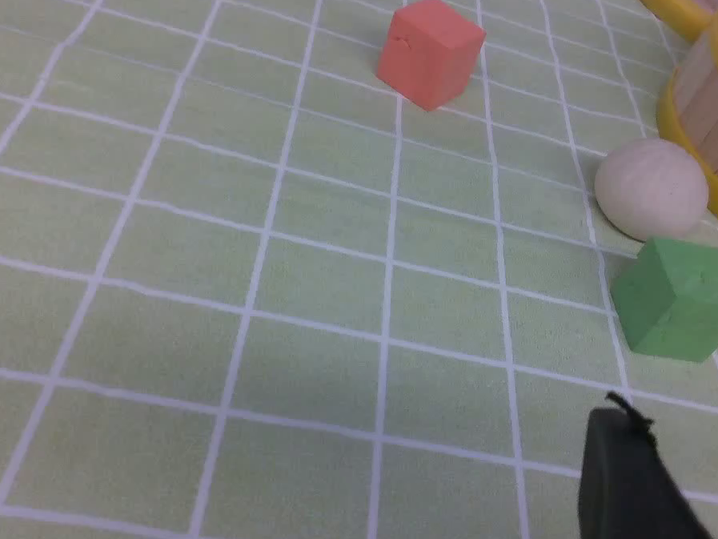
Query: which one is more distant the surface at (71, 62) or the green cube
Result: the surface at (71, 62)
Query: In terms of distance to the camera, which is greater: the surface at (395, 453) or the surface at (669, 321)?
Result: the surface at (669, 321)
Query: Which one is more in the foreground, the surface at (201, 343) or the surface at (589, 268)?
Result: the surface at (201, 343)
